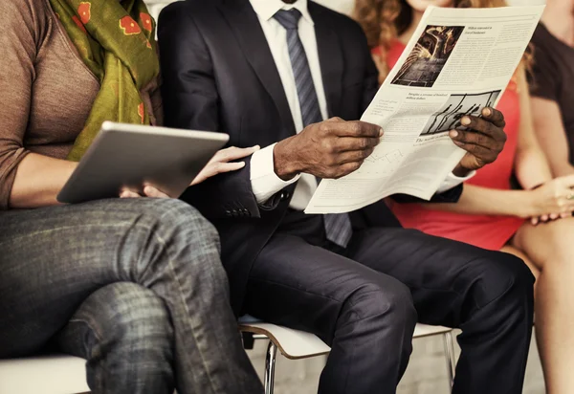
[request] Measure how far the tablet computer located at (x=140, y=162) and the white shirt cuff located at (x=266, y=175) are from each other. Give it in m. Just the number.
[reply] 0.37
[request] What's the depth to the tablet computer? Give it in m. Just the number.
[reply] 2.04
